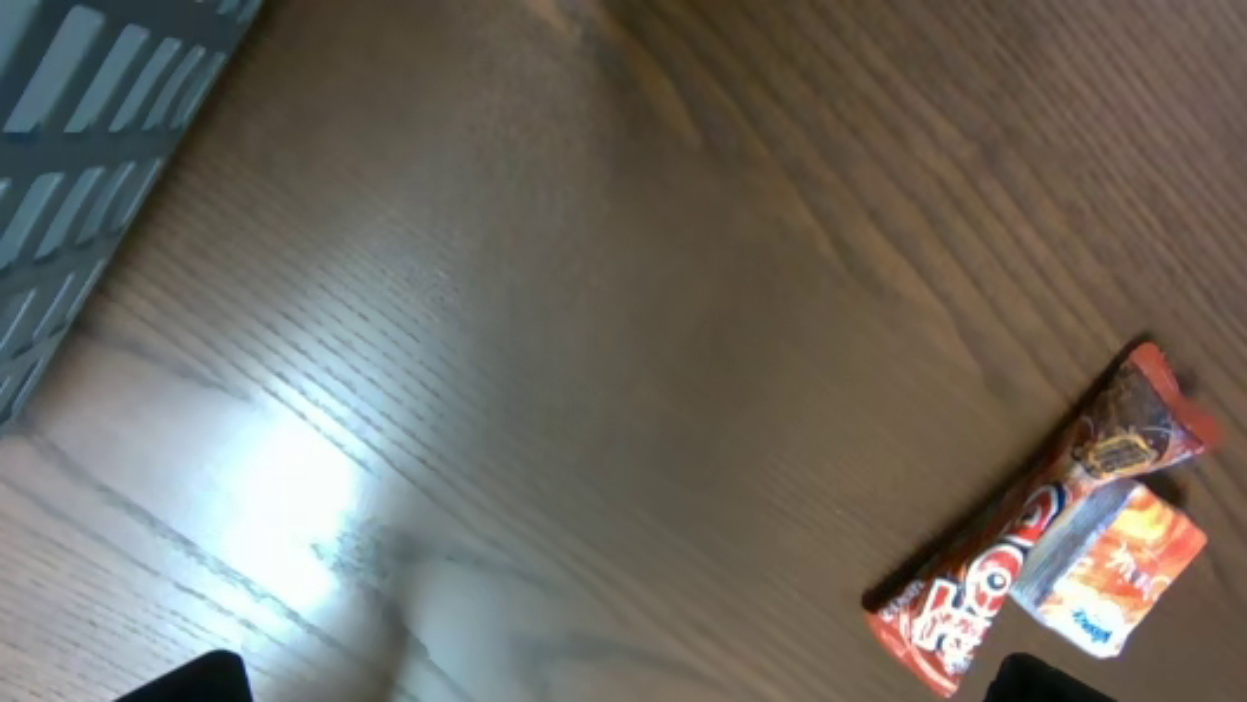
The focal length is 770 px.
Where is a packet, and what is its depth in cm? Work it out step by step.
Location: (1141, 429)
Edge pixels: (896, 655), (1177, 389)
Apparent span = sqrt((1177 - 896)**2 + (655 - 389)**2) = 387 px
Real span ~ 16.9 cm
Depth = focal length * real span / apparent span = 770 * 16.9 / 387 = 33.6 cm
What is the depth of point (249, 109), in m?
0.268
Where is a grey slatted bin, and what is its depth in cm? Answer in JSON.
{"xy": [29, 98], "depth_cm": 15.0}
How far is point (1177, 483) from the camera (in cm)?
36.7
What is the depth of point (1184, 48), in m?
0.305
